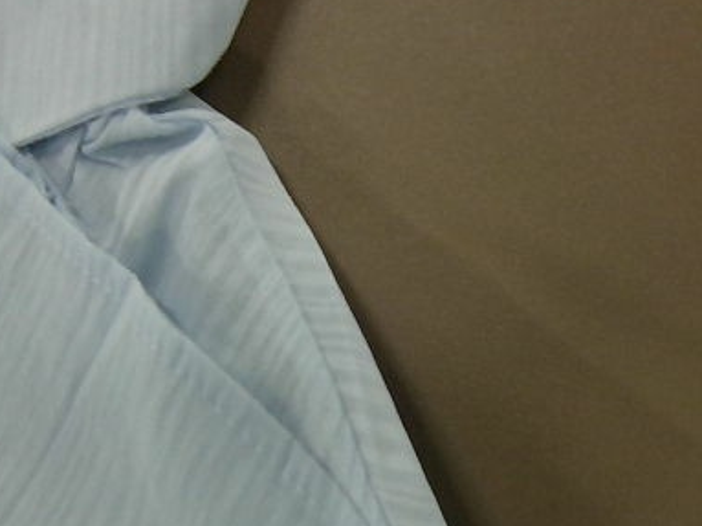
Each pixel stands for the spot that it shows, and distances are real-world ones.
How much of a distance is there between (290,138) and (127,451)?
8.2 centimetres

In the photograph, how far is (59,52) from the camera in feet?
0.703

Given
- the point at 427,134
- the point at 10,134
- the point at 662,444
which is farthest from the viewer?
the point at 10,134

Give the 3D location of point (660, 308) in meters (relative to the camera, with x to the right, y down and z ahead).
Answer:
(0.066, 0.010, 0.178)

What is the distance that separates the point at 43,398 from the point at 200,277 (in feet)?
0.161

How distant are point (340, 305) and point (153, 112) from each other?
0.218 ft

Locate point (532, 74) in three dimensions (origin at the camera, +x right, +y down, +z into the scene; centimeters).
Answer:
(4.1, -4.2, 19.2)

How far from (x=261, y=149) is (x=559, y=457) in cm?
9.9

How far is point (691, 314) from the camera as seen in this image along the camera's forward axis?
0.578 feet

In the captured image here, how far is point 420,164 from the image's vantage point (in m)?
0.195

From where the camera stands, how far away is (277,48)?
207 millimetres

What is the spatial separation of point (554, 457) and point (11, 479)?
12.9cm

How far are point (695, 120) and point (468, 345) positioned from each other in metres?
0.069

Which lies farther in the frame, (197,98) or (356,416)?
(197,98)

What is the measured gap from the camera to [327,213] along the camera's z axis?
19.9 centimetres

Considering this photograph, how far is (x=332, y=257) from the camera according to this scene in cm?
19.7

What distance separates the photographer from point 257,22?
0.210m

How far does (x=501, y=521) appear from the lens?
0.590ft

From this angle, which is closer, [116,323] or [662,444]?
[662,444]

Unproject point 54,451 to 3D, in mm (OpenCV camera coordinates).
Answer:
(-71, 45, 202)

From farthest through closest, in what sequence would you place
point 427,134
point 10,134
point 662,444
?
point 10,134
point 427,134
point 662,444

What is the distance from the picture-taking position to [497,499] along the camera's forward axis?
7.12 inches

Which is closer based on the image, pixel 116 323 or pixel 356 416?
pixel 356 416
